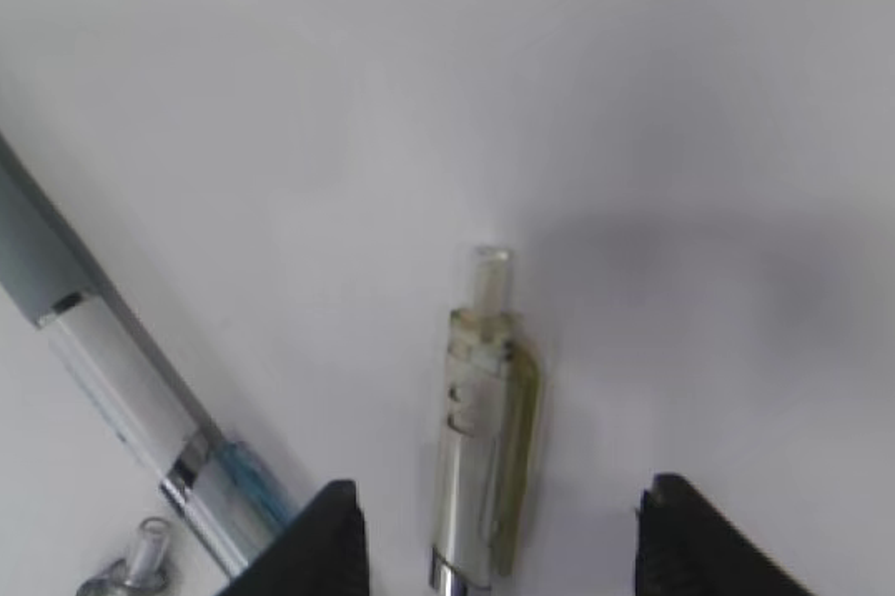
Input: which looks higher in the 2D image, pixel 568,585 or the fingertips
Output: the fingertips
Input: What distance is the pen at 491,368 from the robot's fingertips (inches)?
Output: about 1.0 inches
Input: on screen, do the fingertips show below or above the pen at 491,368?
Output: below
